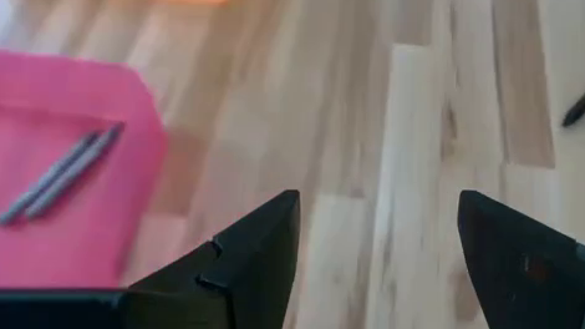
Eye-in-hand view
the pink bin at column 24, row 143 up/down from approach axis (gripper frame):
down by 0.052 m
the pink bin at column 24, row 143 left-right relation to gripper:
left
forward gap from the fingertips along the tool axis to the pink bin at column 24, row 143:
0.191 m
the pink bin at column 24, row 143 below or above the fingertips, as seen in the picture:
above
